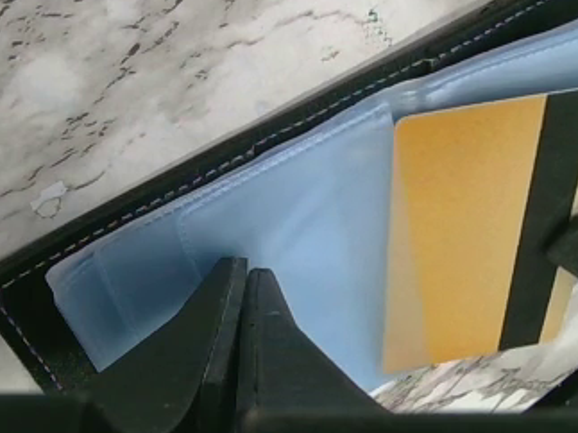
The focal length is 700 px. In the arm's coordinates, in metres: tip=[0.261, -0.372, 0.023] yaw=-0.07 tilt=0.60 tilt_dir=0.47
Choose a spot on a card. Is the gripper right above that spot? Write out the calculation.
Card: at (489, 178)
Where the gripper would land: (222, 263)
Offset right in the picture ≈ 0.061 m
Offset up in the picture ≈ 0.011 m
Picture right, in the arm's axes = (cos(yaw), sin(yaw)) = (cos(-0.07), sin(-0.07)) = (0.998, -0.070)
Picture up, in the arm's axes = (-sin(yaw), cos(yaw)) = (0.070, 0.998)
Move = offset right · picture right + offset up · picture up = 0.061 · (0.998, -0.070) + 0.011 · (0.070, 0.998) = (0.062, 0.007) m
New position = tip + move = (0.261, -0.372) + (0.062, 0.007) = (0.323, -0.365) m
Length of the move = √(0.062² + 0.007²) = 0.062 m
Lined up (within 0.02 m)? 0.062 ≥ 0.02, so no
